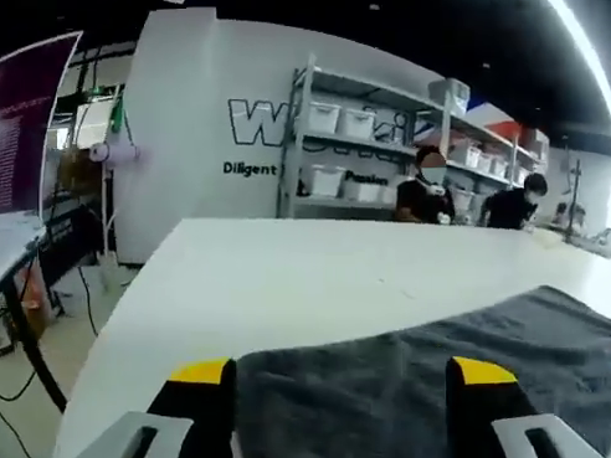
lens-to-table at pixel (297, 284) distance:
0.4 m.
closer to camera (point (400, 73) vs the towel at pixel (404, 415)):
The towel at pixel (404, 415).
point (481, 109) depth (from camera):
3.3 m.
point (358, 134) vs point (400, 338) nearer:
Point (400, 338).
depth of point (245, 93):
2.3 m.
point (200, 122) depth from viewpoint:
2.2 m.
